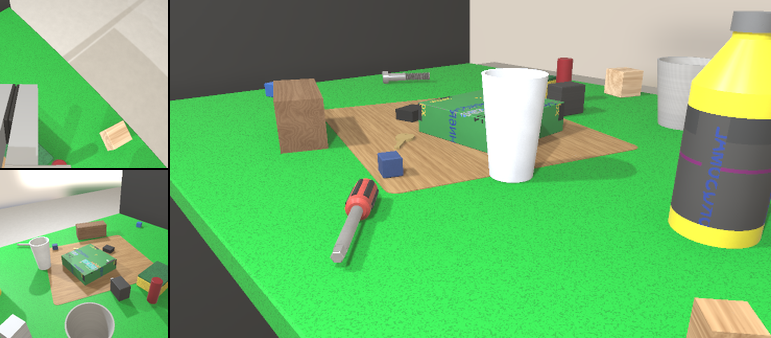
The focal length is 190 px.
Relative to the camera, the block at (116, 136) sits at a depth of 37.3 centimetres.
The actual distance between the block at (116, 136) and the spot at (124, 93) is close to 103.1 centimetres.
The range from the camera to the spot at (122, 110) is 131.8 centimetres.
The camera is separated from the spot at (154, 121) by 133.2 centimetres.
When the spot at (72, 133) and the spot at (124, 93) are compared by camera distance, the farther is the spot at (124, 93).
